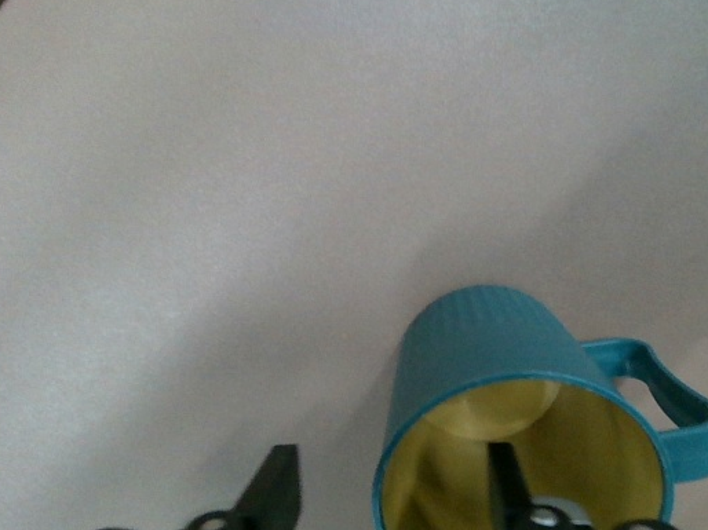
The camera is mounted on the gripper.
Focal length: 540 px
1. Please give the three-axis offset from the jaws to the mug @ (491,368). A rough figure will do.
right: 3 cm, up: 4 cm, back: 2 cm
